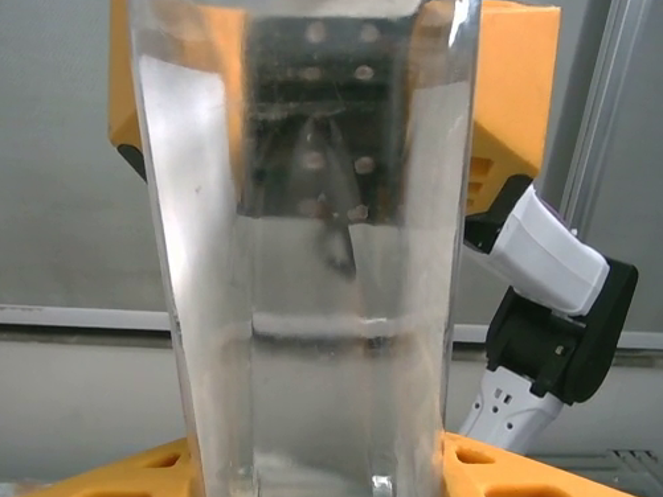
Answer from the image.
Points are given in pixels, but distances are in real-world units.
How far from the point at (585, 1) is the point at (425, 163)? Tell me briefly.

Looks like 29.9 inches.

How far from the point at (527, 447) is the point at (586, 220)? Tell me briefly.

Looks like 17.2 inches.

How far from the point at (283, 172) is the point at (577, 468)? Tell me briefly.

Looks like 37.6 inches.

Estimate depth: the point at (577, 468). Tell me briefly.

About 33.4 inches.

When you look at this photo, can you tell me which of the two, the point at (425, 163) or the point at (586, 220), is positioned farther away from the camera that took it? Answer in a sentence.

The point at (586, 220) is more distant.

Estimate how far from the lens the point at (422, 172) is. Tell me briefly.

Roughly 2.6 inches from the viewpoint.

